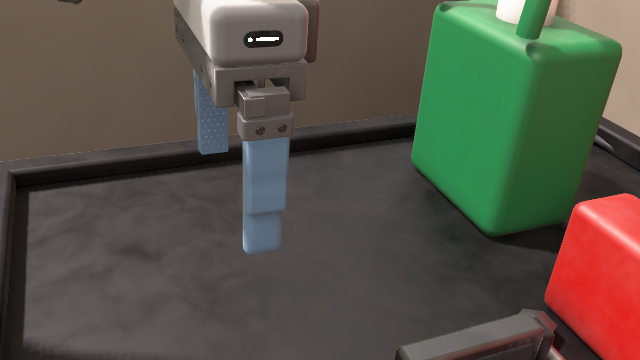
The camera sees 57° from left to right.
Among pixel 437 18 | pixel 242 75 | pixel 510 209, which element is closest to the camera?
pixel 242 75

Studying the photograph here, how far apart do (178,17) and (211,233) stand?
17.17 inches

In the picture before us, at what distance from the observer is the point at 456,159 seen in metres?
0.803

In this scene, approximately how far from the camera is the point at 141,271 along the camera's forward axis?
0.679 m

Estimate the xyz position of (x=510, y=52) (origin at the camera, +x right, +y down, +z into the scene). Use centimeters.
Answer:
(21.7, -14.5, 67.3)

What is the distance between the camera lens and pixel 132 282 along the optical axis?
662 mm

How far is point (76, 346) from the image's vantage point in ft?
1.894

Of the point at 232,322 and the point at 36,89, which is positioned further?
the point at 36,89

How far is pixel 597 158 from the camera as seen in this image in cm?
99.8

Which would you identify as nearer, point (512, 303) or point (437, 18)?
point (512, 303)

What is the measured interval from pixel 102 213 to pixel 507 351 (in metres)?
0.539

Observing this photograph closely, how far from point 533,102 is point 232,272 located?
396 millimetres

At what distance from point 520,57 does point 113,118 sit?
4.534 ft

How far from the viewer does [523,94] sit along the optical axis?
0.668 meters

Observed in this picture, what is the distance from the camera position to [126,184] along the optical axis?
838 millimetres

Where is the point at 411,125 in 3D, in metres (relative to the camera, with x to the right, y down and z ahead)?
(0.156, -0.093, 1.007)

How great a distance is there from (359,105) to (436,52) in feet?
4.103

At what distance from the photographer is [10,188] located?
0.762m

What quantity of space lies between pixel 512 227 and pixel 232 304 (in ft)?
1.226

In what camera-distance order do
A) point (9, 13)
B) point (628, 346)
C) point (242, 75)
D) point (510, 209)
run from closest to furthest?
point (242, 75) → point (628, 346) → point (510, 209) → point (9, 13)

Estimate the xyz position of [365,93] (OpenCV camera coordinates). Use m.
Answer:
(0.157, -0.299, 2.044)

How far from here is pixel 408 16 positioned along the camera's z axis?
1.956 metres

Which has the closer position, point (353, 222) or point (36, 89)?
point (353, 222)
